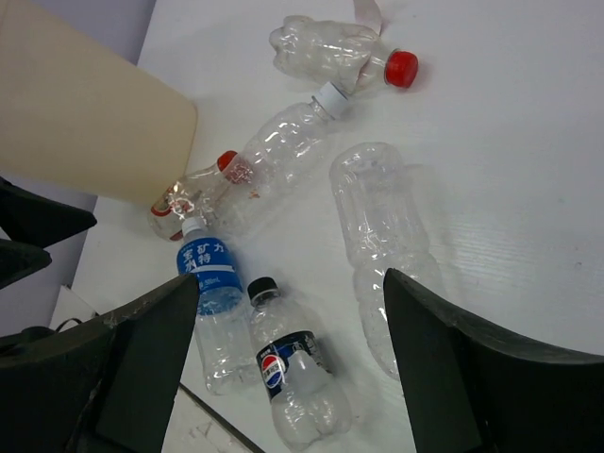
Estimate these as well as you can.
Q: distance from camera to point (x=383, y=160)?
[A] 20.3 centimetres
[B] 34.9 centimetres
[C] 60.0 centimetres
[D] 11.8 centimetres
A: B
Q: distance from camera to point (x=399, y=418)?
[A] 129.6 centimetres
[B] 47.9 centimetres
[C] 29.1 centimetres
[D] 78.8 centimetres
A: C
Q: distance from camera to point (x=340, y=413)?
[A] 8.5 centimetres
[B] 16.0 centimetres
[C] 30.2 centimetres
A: C
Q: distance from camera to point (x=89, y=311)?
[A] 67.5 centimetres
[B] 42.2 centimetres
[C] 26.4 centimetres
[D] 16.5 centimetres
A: A
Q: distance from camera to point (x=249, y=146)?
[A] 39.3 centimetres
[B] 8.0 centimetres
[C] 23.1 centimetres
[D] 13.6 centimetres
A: A
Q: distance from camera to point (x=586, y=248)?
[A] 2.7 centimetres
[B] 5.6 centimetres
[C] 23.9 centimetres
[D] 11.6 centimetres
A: C
